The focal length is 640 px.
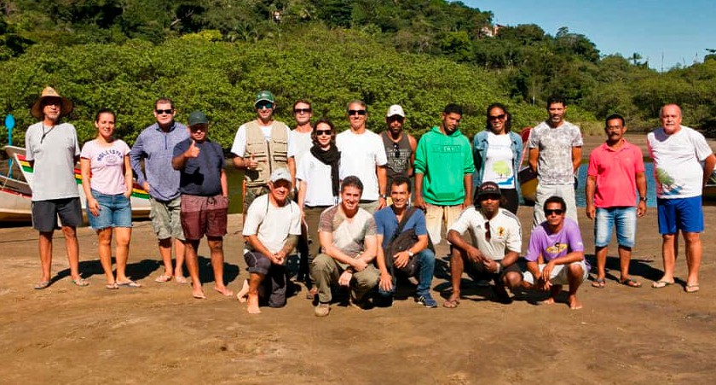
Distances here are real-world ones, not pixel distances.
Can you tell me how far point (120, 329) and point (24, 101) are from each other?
26554mm

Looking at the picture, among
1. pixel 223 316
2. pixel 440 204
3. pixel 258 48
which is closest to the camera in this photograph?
pixel 223 316

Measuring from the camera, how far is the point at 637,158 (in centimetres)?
634

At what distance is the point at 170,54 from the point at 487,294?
31198 millimetres

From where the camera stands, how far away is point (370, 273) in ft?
18.0

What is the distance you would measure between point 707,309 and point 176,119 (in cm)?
2619

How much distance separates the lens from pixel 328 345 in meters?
4.69

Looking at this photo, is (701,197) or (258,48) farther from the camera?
(258,48)

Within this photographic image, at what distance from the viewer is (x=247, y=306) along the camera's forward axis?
18.7 feet

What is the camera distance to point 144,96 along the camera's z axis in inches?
1198

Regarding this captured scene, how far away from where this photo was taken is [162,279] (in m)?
6.85

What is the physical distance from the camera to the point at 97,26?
73.9 metres

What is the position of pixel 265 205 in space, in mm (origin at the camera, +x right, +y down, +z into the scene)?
(-819, 113, 5672)

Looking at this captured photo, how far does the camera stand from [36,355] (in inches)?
177

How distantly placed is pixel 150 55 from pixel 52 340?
99.6 ft

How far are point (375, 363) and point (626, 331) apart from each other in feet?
6.93

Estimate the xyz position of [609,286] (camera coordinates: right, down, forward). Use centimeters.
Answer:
(257, 96, 654)

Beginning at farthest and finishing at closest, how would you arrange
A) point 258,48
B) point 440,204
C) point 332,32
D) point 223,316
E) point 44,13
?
point 44,13 > point 332,32 > point 258,48 > point 440,204 > point 223,316

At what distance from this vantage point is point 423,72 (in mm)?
39156

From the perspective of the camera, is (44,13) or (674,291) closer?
(674,291)

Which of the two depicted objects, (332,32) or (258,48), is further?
(332,32)

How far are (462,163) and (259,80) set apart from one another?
93.2ft

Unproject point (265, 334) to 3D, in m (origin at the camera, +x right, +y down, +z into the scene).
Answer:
(-0.71, 1.09, 4.91)
